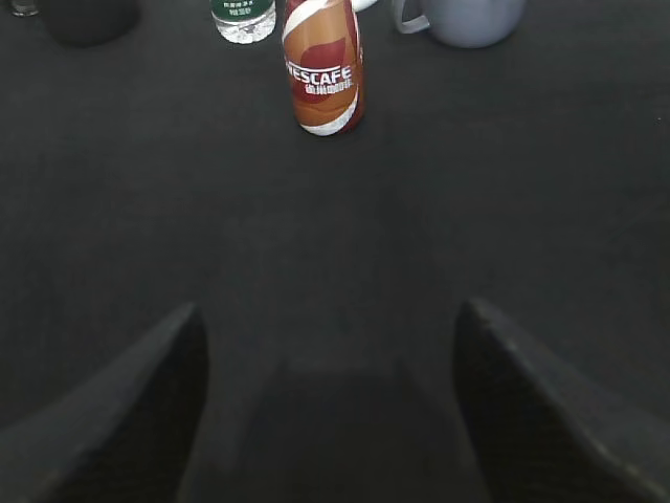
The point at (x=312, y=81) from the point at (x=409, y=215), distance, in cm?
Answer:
They're about 10.3 cm apart.
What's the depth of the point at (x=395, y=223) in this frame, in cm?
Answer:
It's roughly 31.2 cm from the lens.
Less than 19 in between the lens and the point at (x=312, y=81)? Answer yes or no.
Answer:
yes
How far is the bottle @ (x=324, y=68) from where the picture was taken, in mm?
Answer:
Approximately 314 mm.
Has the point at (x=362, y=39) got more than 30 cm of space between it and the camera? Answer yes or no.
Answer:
yes
